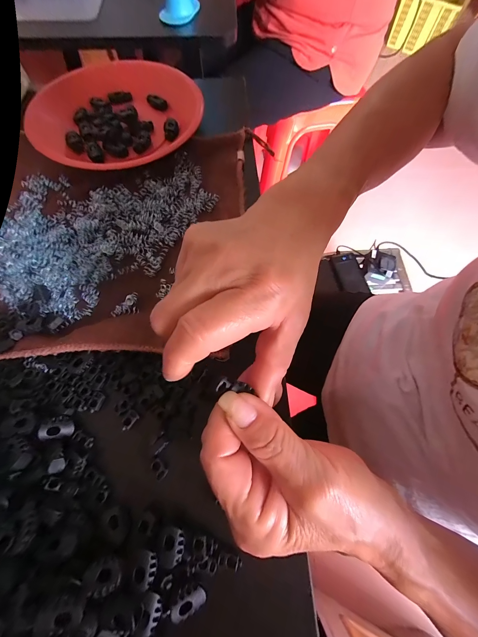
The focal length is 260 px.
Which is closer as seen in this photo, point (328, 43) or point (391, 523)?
point (391, 523)

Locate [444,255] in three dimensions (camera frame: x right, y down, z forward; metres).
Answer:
(0.641, -0.197, 0.796)

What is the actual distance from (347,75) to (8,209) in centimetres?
88.7

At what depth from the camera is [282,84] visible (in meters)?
0.70

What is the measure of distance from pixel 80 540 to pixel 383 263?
80.6 centimetres

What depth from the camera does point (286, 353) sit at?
15.3 centimetres

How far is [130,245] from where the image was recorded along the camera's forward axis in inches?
9.87

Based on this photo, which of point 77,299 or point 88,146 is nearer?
point 77,299

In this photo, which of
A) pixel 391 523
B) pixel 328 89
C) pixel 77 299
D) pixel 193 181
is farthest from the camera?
pixel 328 89

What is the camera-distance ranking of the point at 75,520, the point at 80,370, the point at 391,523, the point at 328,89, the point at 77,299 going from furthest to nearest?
the point at 328,89, the point at 77,299, the point at 80,370, the point at 75,520, the point at 391,523

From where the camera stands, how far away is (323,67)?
668 mm

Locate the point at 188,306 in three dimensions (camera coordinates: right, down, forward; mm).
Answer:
(-25, -6, 125)

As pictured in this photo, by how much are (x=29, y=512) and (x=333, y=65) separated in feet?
3.30

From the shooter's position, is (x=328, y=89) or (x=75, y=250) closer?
(x=75, y=250)

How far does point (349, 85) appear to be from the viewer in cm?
73.0

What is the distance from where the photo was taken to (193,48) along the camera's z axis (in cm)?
41.5

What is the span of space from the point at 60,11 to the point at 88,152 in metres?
0.41

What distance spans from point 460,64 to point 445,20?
2.17m

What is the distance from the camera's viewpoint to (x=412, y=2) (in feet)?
5.23

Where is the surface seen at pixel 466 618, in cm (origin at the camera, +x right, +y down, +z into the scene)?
(12.6, 16.7, 14.2)

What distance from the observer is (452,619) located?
142 mm

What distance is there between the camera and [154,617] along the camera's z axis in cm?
15.0

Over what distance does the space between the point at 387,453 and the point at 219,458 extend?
0.23m
